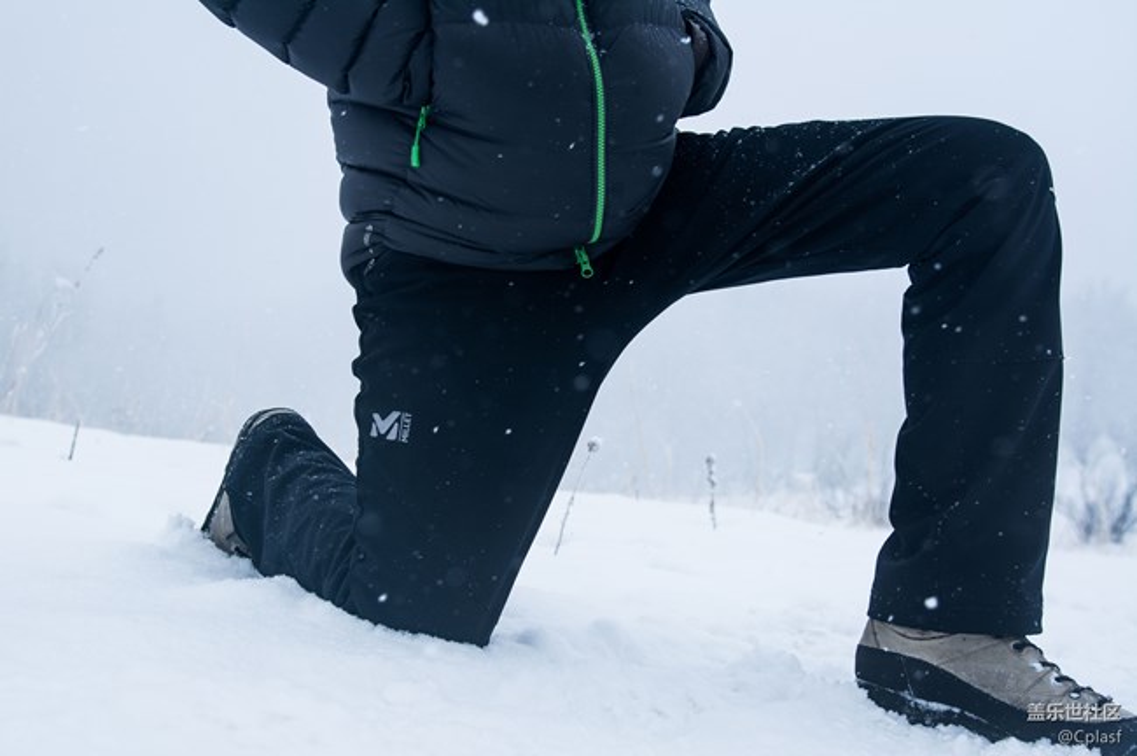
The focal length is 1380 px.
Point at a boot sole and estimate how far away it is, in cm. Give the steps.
Location: (966, 702)
Edges: (857, 674), (1134, 751)
Span in the image = sqrt((1134 - 857)^2 + (751 - 674)^2) = 288 px
Real span ≈ 27.2 cm
Depth = focal length * real span / span in the image = 1380 * 27.2 / 288 = 130.3 cm
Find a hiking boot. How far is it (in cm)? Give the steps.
Location: (987, 686)
Edges: (857, 651), (1134, 728)
Span in the image = sqrt((1134 - 857)^2 + (728 - 651)^2) = 288 px
Real span ≈ 26.8 cm
Depth = focal length * real span / span in the image = 1380 * 26.8 / 288 = 128.4 cm
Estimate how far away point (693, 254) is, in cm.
150.5
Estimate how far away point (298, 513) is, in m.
1.607
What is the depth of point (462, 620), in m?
1.463
